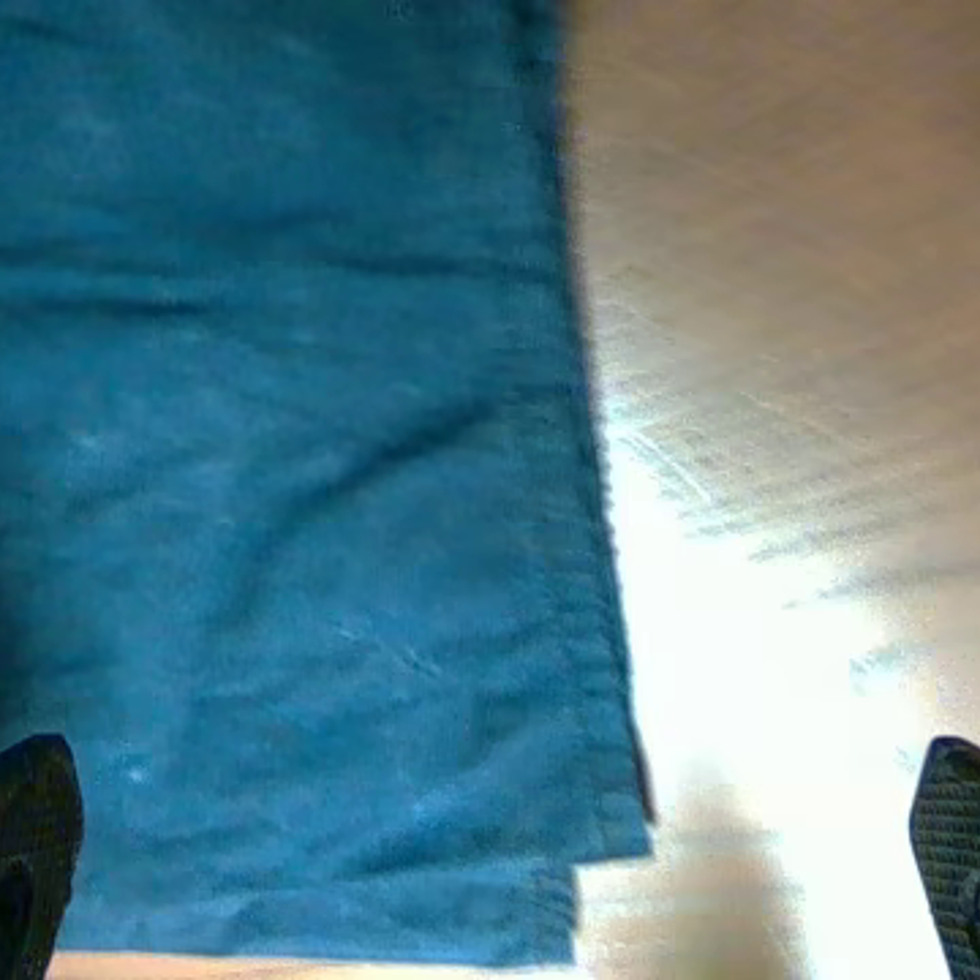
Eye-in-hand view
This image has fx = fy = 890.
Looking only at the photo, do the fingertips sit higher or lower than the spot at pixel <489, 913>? Higher
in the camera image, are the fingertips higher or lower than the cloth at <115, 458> Lower
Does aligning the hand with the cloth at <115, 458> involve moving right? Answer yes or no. No
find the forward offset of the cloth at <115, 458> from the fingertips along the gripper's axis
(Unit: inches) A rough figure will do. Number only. 5
